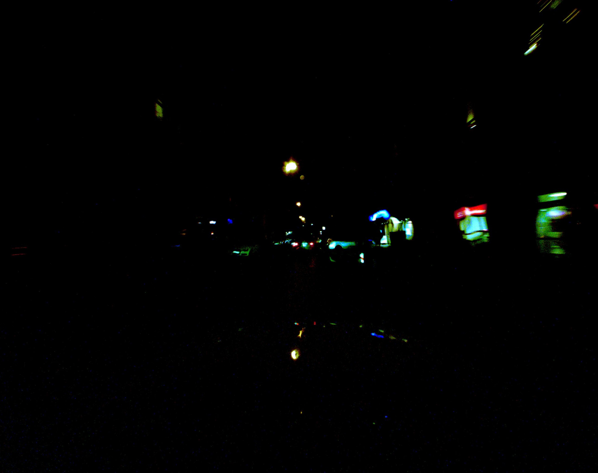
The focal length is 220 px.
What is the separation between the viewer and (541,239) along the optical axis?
10.2 m

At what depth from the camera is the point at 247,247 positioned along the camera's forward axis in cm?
1786

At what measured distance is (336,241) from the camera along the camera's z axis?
21.7 meters

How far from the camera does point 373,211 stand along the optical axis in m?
41.8

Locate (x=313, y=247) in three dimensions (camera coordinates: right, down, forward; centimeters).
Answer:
(97, 109, 2103)

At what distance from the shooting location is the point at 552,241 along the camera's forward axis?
1046 centimetres

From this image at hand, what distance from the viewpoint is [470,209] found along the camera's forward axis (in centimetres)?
1450

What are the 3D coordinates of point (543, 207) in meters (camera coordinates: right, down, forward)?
(10.87, -1.25, 10.11)

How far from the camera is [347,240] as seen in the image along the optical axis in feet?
71.0

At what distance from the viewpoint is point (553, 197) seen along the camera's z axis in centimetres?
974

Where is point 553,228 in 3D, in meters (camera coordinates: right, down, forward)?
(11.19, -0.31, 10.01)

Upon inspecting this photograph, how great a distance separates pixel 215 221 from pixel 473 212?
20.5 metres

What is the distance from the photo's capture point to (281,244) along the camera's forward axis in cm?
4118

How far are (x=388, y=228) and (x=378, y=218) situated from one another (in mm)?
6103
